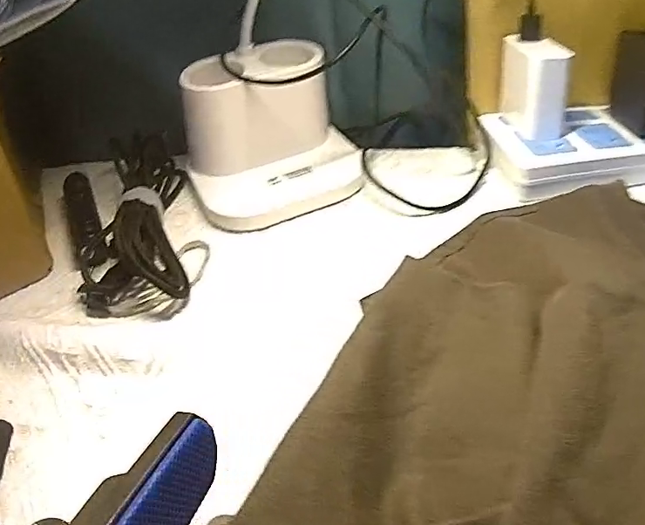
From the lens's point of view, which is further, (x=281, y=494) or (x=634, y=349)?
(x=634, y=349)

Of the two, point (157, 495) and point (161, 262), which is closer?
point (157, 495)

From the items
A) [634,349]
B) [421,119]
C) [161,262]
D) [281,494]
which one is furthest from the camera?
[421,119]

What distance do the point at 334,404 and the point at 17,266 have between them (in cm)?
20.7

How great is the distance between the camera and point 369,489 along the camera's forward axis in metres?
0.17

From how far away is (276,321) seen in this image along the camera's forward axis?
248 millimetres

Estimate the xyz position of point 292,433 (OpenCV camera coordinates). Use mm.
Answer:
(-12, 59, 180)

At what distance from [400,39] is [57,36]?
230mm

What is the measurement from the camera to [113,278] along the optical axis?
26.9 cm

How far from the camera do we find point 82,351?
23.4cm

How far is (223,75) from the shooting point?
305mm

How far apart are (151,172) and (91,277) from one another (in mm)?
94

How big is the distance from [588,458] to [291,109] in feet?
0.82

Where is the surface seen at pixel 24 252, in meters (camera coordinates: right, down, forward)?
(-0.173, -0.006, 0.272)

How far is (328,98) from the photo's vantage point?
35.8cm

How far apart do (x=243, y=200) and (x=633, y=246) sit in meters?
0.22

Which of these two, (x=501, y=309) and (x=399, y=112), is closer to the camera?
(x=501, y=309)

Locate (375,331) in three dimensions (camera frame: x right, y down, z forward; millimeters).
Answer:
(21, 28, 212)

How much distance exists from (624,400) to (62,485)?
236 mm

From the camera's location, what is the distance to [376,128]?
0.37 m

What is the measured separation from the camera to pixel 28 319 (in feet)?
0.81

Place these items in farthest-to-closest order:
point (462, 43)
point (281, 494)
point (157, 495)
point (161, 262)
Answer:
point (462, 43), point (161, 262), point (281, 494), point (157, 495)

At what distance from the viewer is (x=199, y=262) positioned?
0.29 metres
